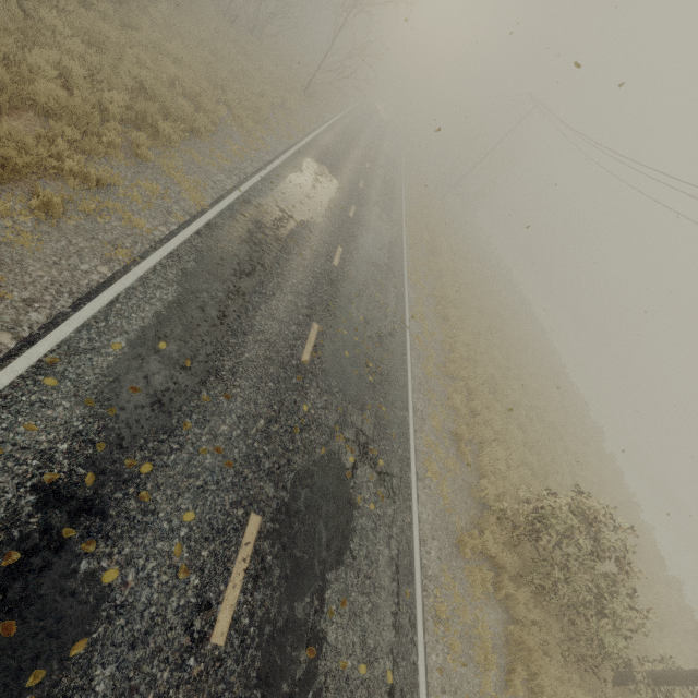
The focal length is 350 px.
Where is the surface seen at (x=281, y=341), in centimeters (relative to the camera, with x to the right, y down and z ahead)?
(-149, -16, 777)

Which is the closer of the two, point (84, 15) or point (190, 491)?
point (190, 491)

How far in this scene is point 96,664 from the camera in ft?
11.0

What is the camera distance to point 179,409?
5.36m

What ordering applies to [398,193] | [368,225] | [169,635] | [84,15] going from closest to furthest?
[169,635], [84,15], [368,225], [398,193]

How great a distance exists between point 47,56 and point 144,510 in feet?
34.3

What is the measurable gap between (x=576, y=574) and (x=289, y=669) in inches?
291

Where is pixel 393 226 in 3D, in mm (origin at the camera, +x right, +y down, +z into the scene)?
(2486, -6905, 19641)

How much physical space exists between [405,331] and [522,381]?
10921 mm

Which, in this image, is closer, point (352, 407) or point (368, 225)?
point (352, 407)

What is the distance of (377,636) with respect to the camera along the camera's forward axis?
544cm

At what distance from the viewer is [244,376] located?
21.4 feet

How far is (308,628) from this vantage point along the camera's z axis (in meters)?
4.79

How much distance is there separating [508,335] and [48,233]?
2349cm

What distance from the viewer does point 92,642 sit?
11.2ft

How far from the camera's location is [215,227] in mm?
8711

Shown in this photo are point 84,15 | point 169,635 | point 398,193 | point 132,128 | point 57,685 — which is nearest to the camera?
point 57,685

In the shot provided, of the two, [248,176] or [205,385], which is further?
[248,176]

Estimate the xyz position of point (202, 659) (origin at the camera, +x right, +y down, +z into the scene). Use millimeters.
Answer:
(-1629, 3445, 3875)
